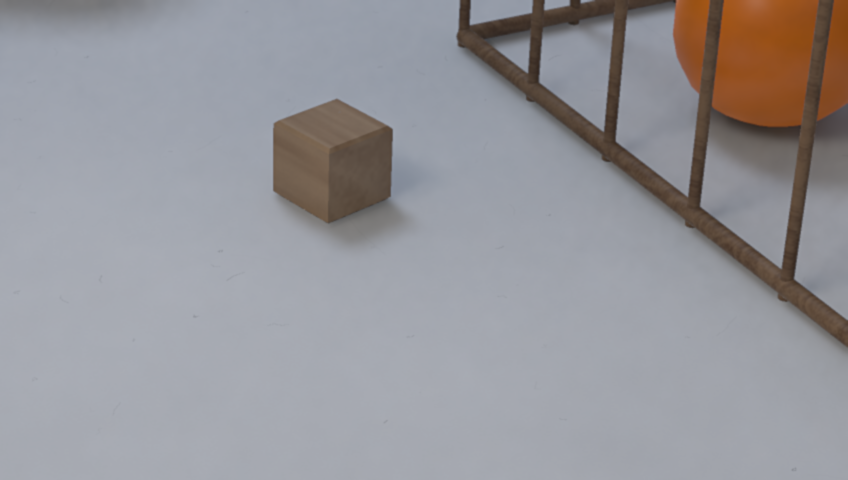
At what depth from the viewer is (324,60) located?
2.536 feet

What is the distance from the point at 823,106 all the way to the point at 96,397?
10.62 inches

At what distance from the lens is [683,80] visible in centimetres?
77.0

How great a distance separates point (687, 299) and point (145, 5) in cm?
26.7

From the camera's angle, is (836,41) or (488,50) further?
(488,50)

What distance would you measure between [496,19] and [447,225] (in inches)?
6.14

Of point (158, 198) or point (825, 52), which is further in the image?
point (158, 198)

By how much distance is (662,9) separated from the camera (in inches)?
32.36

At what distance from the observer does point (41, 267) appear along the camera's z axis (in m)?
0.64

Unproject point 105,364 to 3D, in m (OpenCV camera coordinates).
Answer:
(-0.088, 0.034, 0.601)

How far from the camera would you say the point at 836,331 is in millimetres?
620

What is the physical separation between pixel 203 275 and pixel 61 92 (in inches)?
5.15

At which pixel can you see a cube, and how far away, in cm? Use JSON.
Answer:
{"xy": [332, 160], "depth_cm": 66.1}

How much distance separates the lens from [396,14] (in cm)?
80.9

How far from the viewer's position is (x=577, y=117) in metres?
0.73

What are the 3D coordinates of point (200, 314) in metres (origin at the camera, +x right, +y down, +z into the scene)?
(-0.064, 0.021, 0.625)

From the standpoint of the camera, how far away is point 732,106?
72.1 centimetres

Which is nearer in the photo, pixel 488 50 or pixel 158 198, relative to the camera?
pixel 158 198
